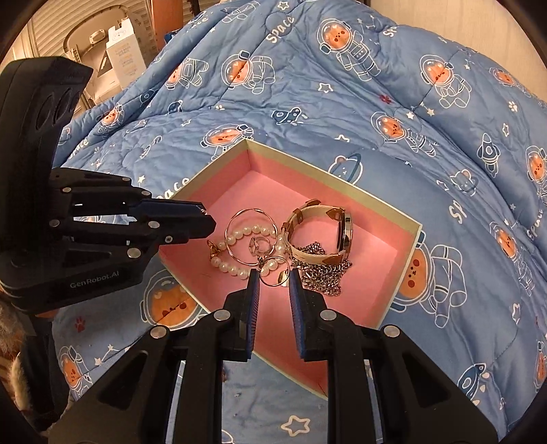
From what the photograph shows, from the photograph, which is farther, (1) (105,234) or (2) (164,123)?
(2) (164,123)

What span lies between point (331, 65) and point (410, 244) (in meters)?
0.335

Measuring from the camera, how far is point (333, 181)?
18.1cm

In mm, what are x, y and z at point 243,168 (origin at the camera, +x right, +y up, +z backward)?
(-35, 62, -244)

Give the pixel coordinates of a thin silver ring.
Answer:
[272,275]

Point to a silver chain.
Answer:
[321, 270]

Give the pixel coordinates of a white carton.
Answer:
(123, 58)

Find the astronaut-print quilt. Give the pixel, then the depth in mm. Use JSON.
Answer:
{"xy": [376, 102], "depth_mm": 295}

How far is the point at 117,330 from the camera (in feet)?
0.496

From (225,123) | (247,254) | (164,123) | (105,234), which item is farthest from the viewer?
(164,123)

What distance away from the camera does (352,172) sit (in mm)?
218

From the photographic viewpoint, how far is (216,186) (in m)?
0.223

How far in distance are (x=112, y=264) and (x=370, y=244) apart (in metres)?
0.202

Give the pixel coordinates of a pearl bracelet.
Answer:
(239, 236)

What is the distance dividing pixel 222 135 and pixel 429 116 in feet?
1.148

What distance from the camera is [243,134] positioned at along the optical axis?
0.975 ft

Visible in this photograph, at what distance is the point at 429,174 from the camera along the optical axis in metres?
0.234

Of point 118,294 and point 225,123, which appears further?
point 225,123

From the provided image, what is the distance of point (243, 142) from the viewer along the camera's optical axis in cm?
22.0

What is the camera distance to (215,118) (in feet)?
1.099

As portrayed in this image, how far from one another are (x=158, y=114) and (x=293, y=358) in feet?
1.704

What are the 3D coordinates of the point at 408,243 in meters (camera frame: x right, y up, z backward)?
(0.117, -0.020, -0.155)

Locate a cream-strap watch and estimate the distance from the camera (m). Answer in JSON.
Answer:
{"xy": [321, 232], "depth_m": 0.200}
